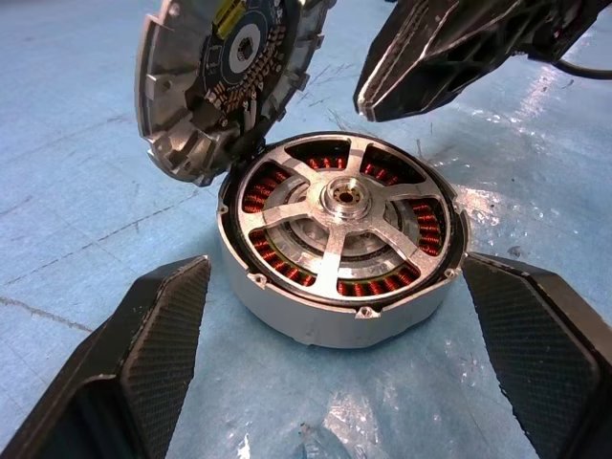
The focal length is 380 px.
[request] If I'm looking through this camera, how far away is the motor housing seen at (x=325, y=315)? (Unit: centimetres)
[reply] 11.1 cm
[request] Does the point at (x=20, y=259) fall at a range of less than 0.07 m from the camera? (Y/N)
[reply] N
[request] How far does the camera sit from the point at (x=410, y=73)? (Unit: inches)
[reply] 3.6 in
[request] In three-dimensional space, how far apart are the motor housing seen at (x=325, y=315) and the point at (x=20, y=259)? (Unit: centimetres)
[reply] 12.1 cm
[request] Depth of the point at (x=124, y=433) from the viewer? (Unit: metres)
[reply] 0.063 m
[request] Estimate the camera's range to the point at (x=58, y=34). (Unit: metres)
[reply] 0.283 m
